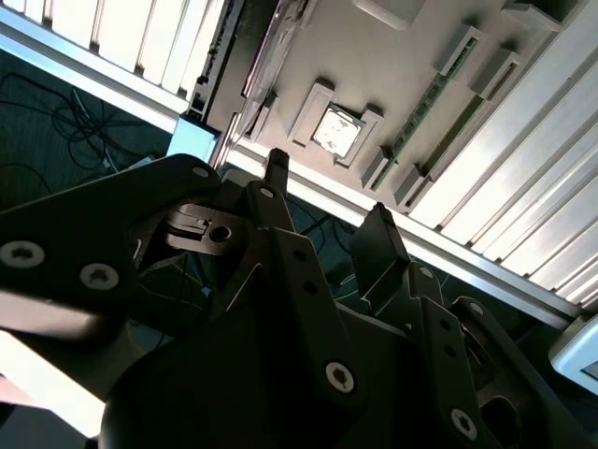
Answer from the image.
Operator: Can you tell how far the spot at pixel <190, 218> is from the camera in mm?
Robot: 100 millimetres.
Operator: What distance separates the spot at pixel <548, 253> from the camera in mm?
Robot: 375 millimetres.
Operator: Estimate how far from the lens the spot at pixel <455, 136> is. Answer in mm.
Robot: 302 millimetres.
